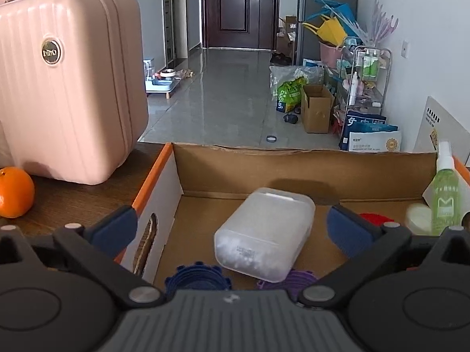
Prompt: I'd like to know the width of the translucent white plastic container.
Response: 70 mm.

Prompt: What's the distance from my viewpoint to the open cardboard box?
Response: 298 mm.

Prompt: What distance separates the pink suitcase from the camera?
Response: 277 mm.

